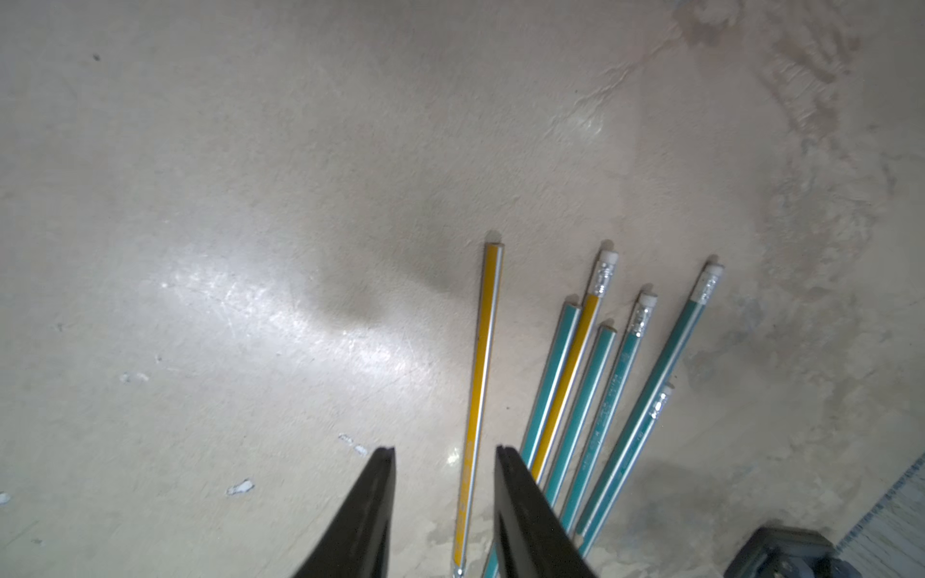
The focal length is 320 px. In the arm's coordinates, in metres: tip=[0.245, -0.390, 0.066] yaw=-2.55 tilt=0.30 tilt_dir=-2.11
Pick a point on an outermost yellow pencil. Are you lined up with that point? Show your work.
Outermost yellow pencil: pixel (480, 360)
Spot straight below the gripper: (420, 370)
Error right in the picture ≈ 0.026 m
Error up in the picture ≈ 0.002 m
Picture right, in the arm's axes = (cos(yaw), sin(yaw)) = (cos(-2.55), sin(-2.55)) = (-0.830, -0.558)
Picture up, in the arm's axes = (-sin(yaw), cos(yaw)) = (0.558, -0.830)
Move = error right × picture right + error up × picture up = 0.026 × (-0.830, -0.558) + 0.002 × (0.558, -0.830) = (-0.020, -0.016) m
Target = tip + move = (0.245, -0.390) + (-0.020, -0.016) = (0.225, -0.406) m
Distance to move = √((-0.020)² + (-0.016)²) = 0.026 m
Lined up (within 0.02 m)? 0.026 ≥ 0.02, so no
